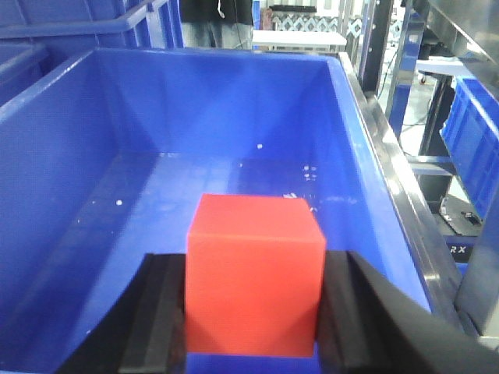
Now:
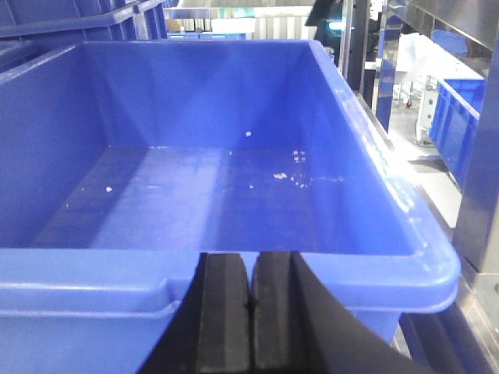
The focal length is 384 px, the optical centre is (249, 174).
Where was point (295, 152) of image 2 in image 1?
[306, 167]
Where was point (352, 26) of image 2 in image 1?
[373, 25]
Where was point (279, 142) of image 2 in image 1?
[290, 156]
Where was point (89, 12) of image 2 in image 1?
[101, 15]
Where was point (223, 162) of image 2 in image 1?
[233, 176]
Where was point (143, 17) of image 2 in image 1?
[157, 12]
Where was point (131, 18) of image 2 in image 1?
[144, 18]
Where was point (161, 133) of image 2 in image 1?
[171, 141]
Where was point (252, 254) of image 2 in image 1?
moved
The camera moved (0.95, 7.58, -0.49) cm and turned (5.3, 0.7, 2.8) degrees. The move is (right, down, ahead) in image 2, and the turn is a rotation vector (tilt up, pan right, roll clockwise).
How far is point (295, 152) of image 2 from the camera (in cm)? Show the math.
Match in image 1: (306, 167)
Lens distortion: small
Without the rotation = (306, 167) rotated by (-5.3, -0.7, -2.8) degrees = (302, 200)
Disparity in y = 200 − 152 = 48 px
Pixels from centre = 200 − 174 = 26 px
Depth = (focal length × move down − pixels from centre × move ahead) / disparity = (384 × 7.58 − 26 × (-0.49)) / 48 = (2910.72 − (-12.74)) / 48 = 2923.46 / 48 = 60.9 cm
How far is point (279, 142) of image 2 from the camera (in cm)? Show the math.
Match in image 1: (290, 156)
Lens distortion: small
Without the rotation = (290, 156) rotated by (-5.3, -0.7, -2.8) degrees = (285, 190)
Disparity in y = 190 − 142 = 48 px
Pixels from centre = 190 − 174 = 16 px
Depth = (focal length × move down − pixels from centre × move ahead) / disparity = (384 × 7.58 − 16 × (-0.49)) / 48 = (2910.72 − (-7.84)) / 48 = 2918.56 / 48 = 60.8 cm
